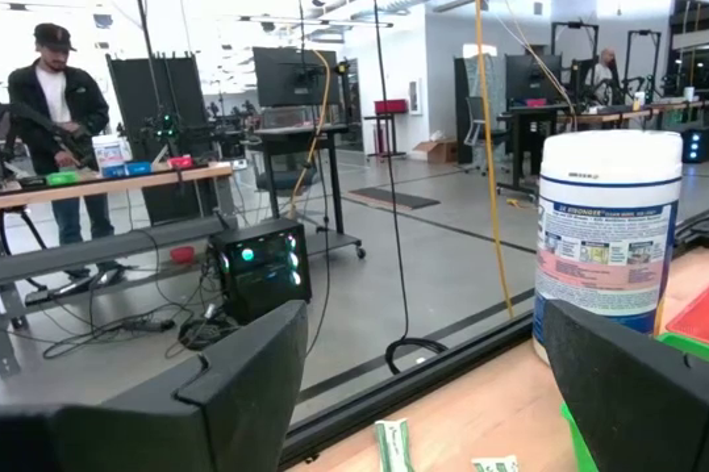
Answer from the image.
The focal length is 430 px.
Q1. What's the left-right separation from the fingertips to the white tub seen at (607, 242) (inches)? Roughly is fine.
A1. Right 6 inches

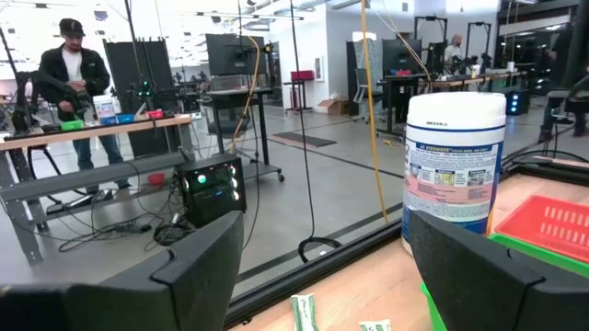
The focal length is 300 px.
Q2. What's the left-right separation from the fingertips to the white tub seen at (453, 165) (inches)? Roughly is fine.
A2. Right 6 inches

